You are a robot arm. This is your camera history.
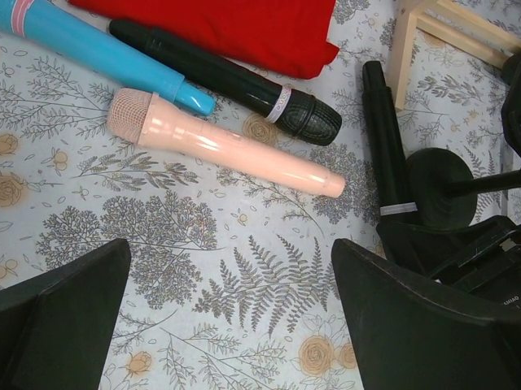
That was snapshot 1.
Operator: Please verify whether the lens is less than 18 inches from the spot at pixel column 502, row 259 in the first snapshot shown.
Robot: yes
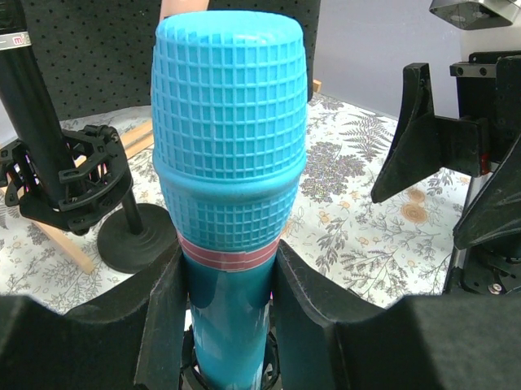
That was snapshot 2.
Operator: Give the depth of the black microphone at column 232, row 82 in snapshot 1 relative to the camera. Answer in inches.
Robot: 13
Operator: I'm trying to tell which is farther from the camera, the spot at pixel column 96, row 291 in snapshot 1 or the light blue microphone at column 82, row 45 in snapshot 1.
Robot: light blue microphone at column 82, row 45 in snapshot 1
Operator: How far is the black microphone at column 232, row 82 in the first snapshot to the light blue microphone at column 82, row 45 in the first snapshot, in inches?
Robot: 5
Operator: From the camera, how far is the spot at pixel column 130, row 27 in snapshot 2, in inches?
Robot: 20
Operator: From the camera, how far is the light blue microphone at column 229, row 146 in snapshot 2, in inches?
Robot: 3
